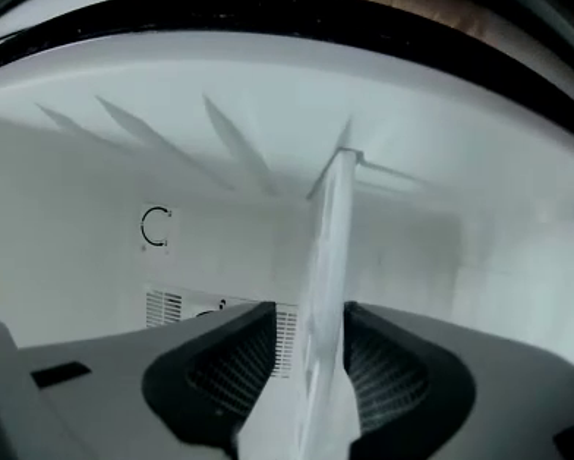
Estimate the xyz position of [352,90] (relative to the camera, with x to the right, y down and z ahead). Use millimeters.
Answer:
(14, -31, 42)

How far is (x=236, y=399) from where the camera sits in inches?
3.37

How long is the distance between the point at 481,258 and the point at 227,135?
0.24m

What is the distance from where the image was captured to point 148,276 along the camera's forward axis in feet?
0.81

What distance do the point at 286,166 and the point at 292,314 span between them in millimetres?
192

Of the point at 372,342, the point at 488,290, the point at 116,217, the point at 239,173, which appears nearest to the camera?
the point at 372,342

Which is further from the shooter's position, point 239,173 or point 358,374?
point 239,173

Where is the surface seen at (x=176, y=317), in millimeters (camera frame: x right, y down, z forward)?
(-131, 106, 248)

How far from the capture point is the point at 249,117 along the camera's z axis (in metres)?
0.06

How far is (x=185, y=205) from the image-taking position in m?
0.24

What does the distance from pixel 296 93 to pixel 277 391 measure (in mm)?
312

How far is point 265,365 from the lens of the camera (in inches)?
4.27

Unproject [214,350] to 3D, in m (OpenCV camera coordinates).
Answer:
(-0.024, 0.041, 0.070)

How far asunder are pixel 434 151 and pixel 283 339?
244mm

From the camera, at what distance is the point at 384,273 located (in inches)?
9.27

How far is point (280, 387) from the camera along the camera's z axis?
25.1 cm

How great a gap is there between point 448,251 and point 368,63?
9.94 inches

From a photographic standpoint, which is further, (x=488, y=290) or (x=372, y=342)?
(x=488, y=290)

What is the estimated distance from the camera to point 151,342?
0.07 metres

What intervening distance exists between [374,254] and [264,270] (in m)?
0.12

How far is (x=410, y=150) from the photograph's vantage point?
7.8 cm

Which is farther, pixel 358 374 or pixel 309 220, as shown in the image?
pixel 309 220

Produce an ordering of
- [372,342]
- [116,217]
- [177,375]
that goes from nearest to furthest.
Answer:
[177,375], [372,342], [116,217]
